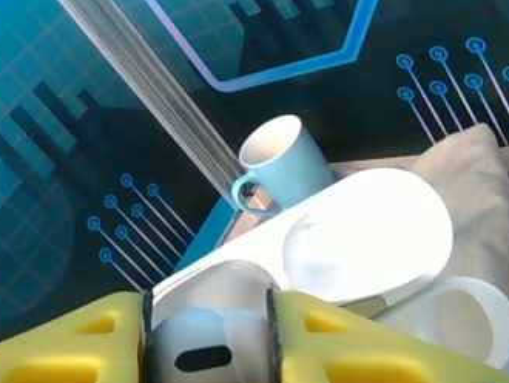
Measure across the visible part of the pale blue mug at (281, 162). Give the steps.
Actual span ≈ 10.5 cm
Opposite edges: (232, 190), (315, 144)
Apparent span = √((315 − 232)² + (190 − 144)²) = 95 px
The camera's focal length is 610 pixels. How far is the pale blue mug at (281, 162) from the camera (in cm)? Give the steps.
Depth = focal length × actual span ÷ apparent span = 610 × 10.5 ÷ 95 = 67.4 cm
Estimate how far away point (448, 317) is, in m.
0.097
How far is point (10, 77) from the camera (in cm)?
71.9
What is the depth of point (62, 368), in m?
0.070
